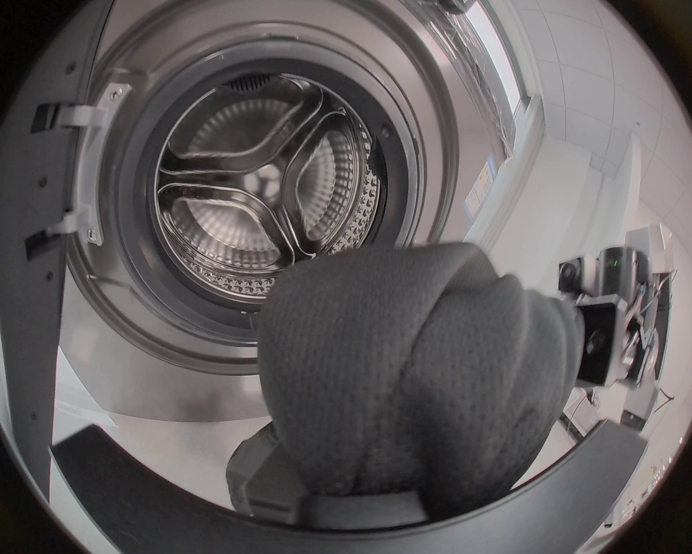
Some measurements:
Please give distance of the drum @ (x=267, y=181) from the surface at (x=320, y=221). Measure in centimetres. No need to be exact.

Close to 18cm.

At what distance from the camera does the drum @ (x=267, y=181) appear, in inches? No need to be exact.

It's roughly 14in from the lens.

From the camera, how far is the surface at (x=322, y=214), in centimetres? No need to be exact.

50cm from the camera.

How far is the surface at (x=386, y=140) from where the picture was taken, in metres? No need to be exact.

Estimated at 0.18m.

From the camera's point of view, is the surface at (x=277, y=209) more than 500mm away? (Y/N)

N

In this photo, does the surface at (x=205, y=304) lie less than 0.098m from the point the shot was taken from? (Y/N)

N

